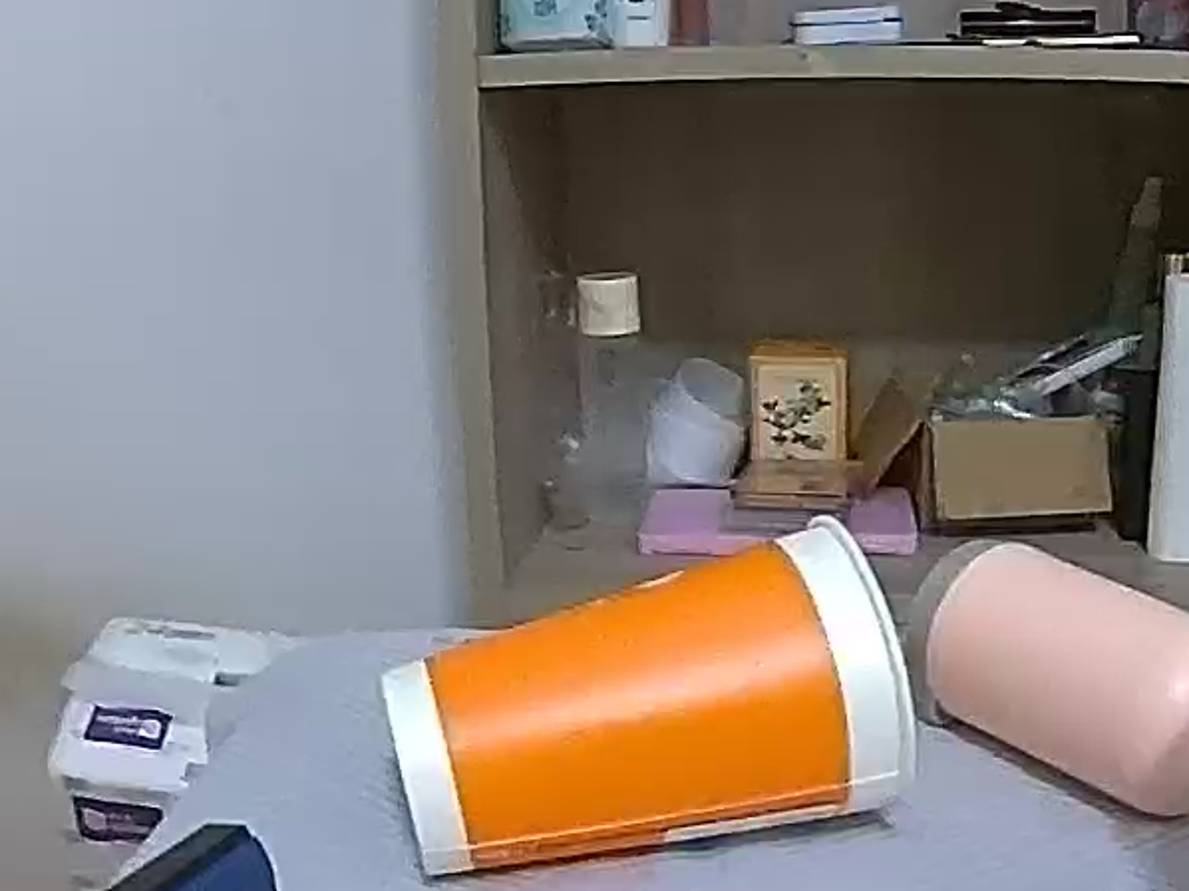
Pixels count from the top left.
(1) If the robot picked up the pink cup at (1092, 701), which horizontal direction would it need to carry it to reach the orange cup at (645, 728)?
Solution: left
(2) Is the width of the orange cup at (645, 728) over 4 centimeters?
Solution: yep
